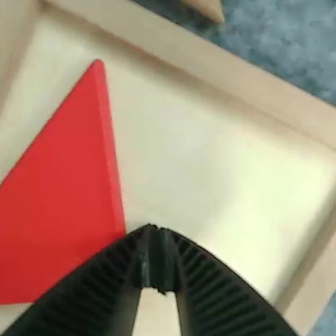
Report the depth value at the tray at column 181, row 46. Tell me briefly. Answer: I'd estimate 4.1 inches.
is the spot at pixel column 205, row 55 further away than 2 inches from cam Answer: Yes.
What is the depth value of the spot at pixel column 101, row 249? Tell me briefly. Answer: 4.1 inches from the camera.
How far from the camera would you say the spot at pixel column 192, row 27 is? Tell me briefly. Answer: The depth is 4.4 inches.
distance from camera to the spot at pixel column 227, row 3? Tell me briefly. Answer: Maybe 4.3 inches.
depth of the spot at pixel column 84, row 36
Tell me briefly. Answer: It's roughly 4.4 inches from the lens.
